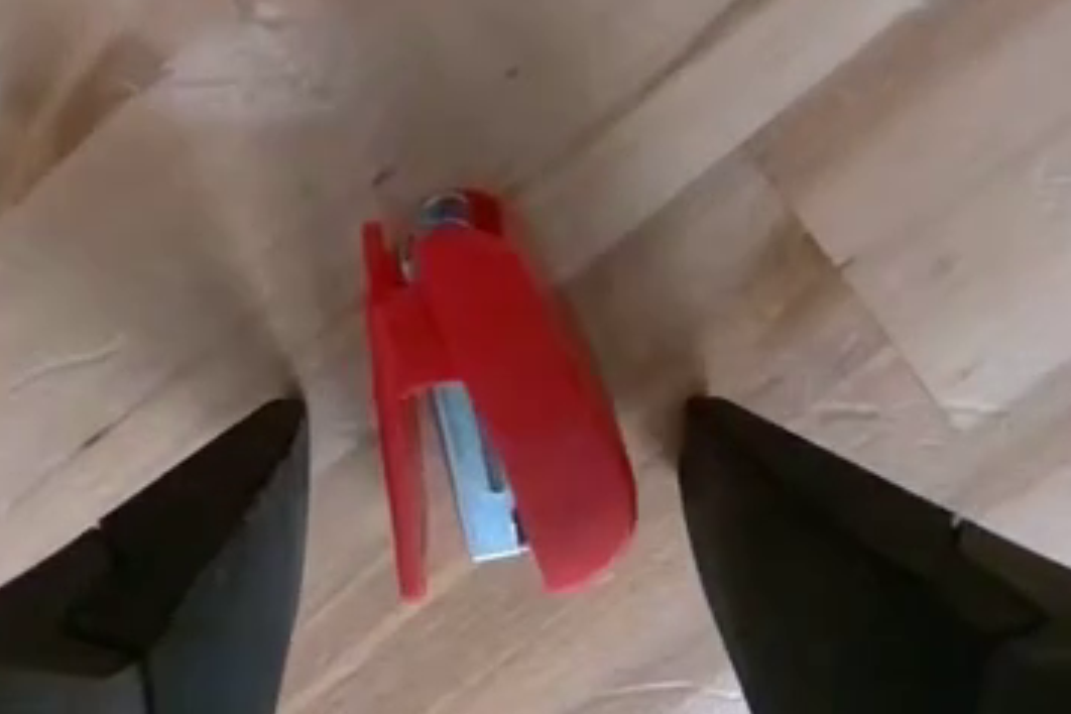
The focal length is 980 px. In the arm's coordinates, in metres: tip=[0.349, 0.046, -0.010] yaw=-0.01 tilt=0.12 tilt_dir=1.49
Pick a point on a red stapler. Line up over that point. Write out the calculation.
Red stapler: at (503, 491)
Spot straight below the gripper: (509, 435)
Gap right in the image ≈ -0.002 m
Gap up in the image ≈ -0.003 m
Image right, in the arm's axes = (cos(yaw), sin(yaw)) = (cos(-0.01), sin(-0.01)) = (1.000, -0.010)
Image up, in the arm's axes = (-sin(yaw), cos(yaw)) = (0.010, 1.000)
Move = gap right × image right + gap up × image up = -0.002 × (1.000, -0.010) + (-0.003) × (0.010, 1.000) = (-0.002, -0.003) m
Target = tip + move = (0.349, 0.046) + (-0.002, -0.003) = (0.347, 0.043) m
Distance to move = √((-0.002)² + (-0.003)²) = 0.004 m
Lined up before the move (within 0.02 m)? 0.004 < 0.02, so yes
